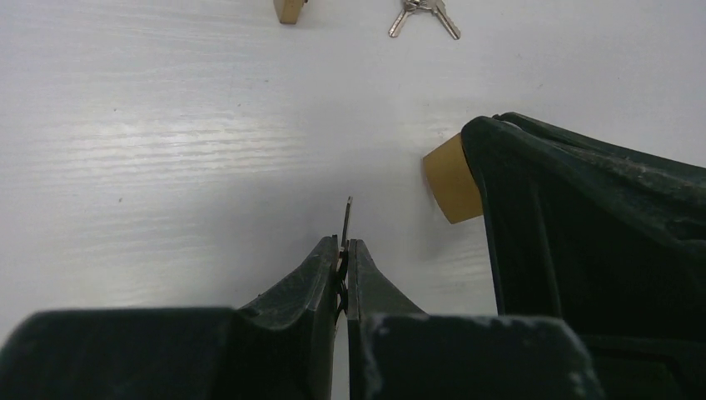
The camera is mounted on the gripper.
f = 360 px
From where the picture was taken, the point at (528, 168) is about 11.6 centimeters away.
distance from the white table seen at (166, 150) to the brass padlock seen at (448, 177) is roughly 12.2 centimeters
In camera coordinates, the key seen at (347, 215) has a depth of 17.5 centimeters.
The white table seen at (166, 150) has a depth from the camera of 15.2 centimeters.
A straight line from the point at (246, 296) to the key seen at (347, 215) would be 6.0 centimeters long.
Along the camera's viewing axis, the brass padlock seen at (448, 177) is 16.1 centimeters out.
